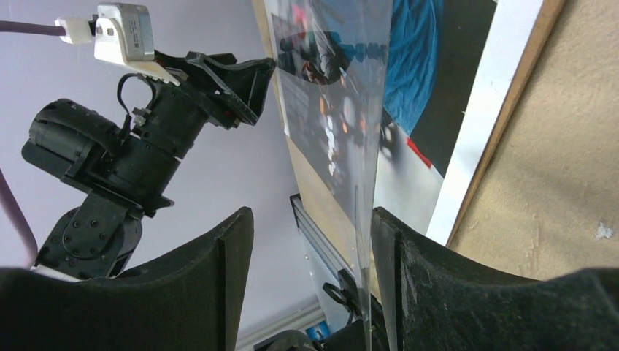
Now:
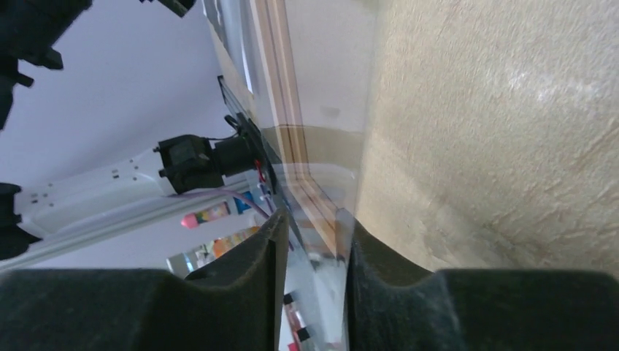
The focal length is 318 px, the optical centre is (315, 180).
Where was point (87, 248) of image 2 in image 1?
out of view
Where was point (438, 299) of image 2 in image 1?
on the gripper
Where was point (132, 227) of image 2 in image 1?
out of view
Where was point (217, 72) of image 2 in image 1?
[290, 193]
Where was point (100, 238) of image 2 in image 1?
out of view
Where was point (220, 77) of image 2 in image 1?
[293, 198]
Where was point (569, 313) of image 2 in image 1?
on the gripper
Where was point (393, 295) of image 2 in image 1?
on the gripper
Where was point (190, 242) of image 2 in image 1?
out of view
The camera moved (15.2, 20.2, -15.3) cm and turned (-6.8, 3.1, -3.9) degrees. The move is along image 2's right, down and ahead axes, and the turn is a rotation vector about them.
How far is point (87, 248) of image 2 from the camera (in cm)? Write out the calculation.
Same point in image 1: out of view, so can't triangulate
Depth ≈ 80.1 cm
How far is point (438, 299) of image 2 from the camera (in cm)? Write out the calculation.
Same point in image 1: it moves with the camera, so can't triangulate
Depth ≈ 4.1 cm
